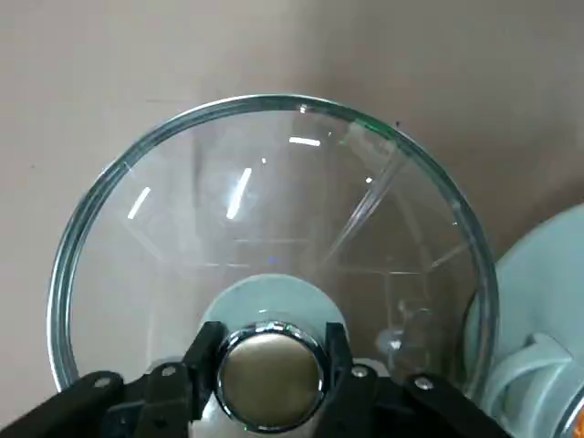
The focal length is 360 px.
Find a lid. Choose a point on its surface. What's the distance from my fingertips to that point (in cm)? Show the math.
Where the fingertips would meet: at (274, 338), depth ≈ 15.6 cm
Lid: at (297, 186), depth ≈ 24.7 cm
Ahead = object depth − fingertip depth = 24.7 − 15.6 = 9.1 cm
Right of the fingertips ≈ 1.1 cm
Down from the fingertips ≈ -7.7 cm
Total distance = √(ahead² + right² + down²) = √(9.1² + 1.1² + (-7.7)²) = 12.0 cm
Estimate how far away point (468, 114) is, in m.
0.274
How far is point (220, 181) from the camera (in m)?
0.243
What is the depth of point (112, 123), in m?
0.284
